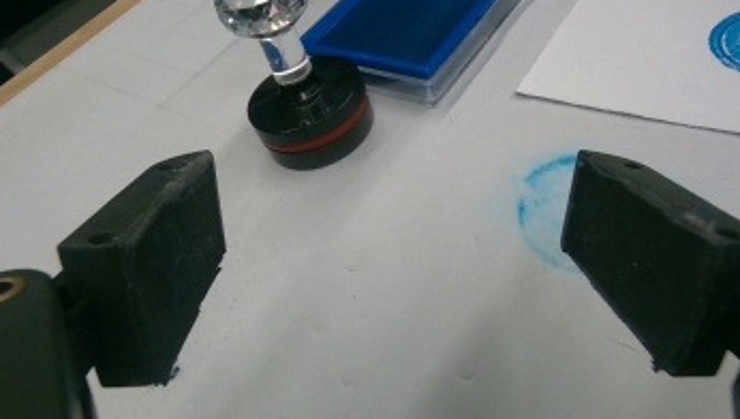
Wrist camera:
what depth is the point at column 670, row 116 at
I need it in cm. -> roughly 16.8 cm
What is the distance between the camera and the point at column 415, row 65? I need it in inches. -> roughly 8.0 in
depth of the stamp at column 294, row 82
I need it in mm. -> roughly 193 mm
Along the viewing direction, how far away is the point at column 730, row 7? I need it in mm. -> roughly 192 mm
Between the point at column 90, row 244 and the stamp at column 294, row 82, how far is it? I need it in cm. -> roughly 13.8 cm
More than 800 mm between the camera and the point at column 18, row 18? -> yes
